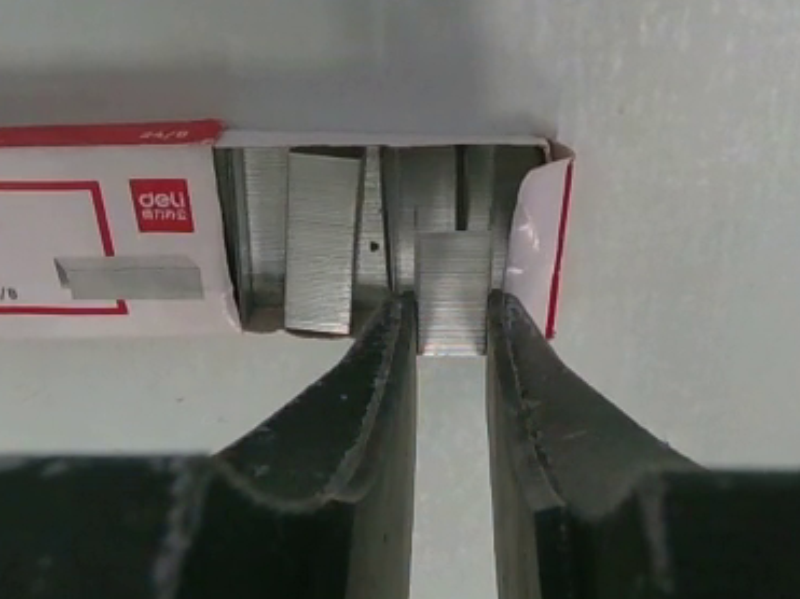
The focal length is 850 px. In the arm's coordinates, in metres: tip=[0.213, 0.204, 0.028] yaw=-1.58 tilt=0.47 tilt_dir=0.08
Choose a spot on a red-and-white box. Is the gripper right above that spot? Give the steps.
Red-and-white box: pixel (31, 235)
Where the gripper would land: (453, 315)
Gap right in the image ≈ -0.071 m
Gap up in the image ≈ 0.017 m
Image right, in the arm's axes = (cos(yaw), sin(yaw)) = (cos(-1.58), sin(-1.58)) = (-0.009, -1.000)
Image up, in the arm's axes = (-sin(yaw), cos(yaw)) = (1.000, -0.009)
Move = gap right · image right + gap up · image up = -0.071 · (-0.009, -1.000) + 0.017 · (1.000, -0.009) = (0.018, 0.071) m
Target = tip + move = (0.213, 0.204) + (0.018, 0.071) = (0.231, 0.275) m
Length of the move = √(0.018² + 0.071²) = 0.073 m
Lined up (within 0.02 m)? 0.073 ≥ 0.02, so no
